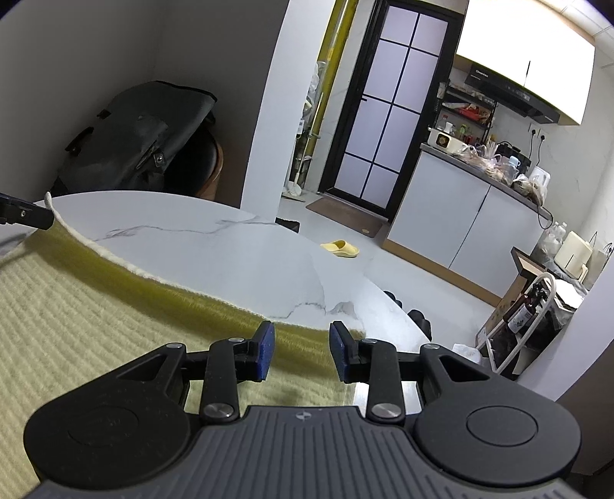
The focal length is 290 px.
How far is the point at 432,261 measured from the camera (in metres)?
1.827

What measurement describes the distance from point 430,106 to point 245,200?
1.841 metres

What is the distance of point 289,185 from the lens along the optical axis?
7.554ft

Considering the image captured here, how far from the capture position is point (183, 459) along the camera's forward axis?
0.129 feet

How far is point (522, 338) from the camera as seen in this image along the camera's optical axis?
2.650ft

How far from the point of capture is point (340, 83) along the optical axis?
2.026m

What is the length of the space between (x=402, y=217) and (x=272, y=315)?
1756 mm

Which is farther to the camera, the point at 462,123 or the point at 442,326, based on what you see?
the point at 462,123

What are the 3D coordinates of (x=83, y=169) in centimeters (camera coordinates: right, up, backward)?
(-54.3, 22.4, -51.8)

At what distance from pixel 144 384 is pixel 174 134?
2.116 ft

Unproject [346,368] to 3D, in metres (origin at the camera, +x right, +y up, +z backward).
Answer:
(0.015, -0.038, -0.093)

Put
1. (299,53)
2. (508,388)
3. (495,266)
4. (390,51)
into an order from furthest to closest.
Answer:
1. (390,51)
2. (495,266)
3. (299,53)
4. (508,388)

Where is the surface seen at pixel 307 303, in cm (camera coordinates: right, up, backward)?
(0.2, -3.7, -24.0)

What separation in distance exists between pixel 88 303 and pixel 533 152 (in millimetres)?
2504

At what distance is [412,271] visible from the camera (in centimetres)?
182.0

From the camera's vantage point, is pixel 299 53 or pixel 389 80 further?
pixel 389 80

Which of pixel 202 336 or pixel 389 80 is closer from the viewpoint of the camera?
pixel 202 336

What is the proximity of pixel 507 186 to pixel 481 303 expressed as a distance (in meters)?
0.829

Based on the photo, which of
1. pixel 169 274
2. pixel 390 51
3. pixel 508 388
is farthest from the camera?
pixel 390 51

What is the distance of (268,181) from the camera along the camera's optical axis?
2.847 ft

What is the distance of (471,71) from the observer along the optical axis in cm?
131.7

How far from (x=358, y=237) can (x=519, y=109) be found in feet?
5.324

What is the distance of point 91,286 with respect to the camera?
0.586ft
